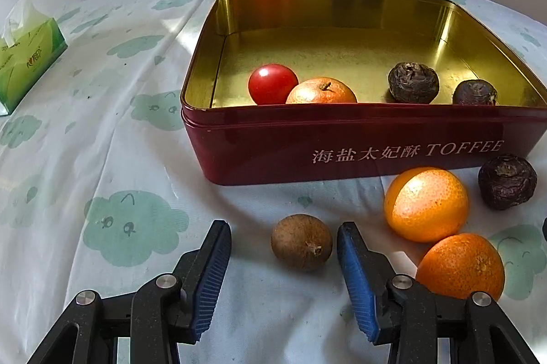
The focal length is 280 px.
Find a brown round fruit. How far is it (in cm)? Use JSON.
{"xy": [302, 241], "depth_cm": 10.7}
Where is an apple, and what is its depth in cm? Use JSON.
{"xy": [320, 92], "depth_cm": 14.3}
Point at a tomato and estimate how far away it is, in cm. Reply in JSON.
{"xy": [272, 83], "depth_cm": 16.4}
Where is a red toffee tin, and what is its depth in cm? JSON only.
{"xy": [373, 147], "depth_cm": 13.1}
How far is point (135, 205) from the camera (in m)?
0.139
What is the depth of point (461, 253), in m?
0.090
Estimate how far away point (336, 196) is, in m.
0.143
